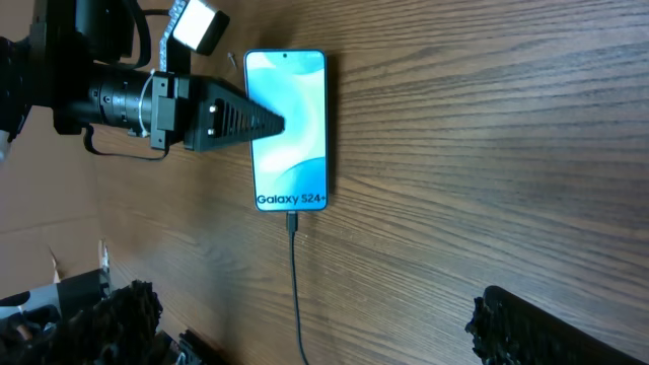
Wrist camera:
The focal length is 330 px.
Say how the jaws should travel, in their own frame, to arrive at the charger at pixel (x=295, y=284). left by 3.5 cm / down by 22.2 cm / forward by 25.3 cm
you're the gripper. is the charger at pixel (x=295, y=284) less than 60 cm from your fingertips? yes
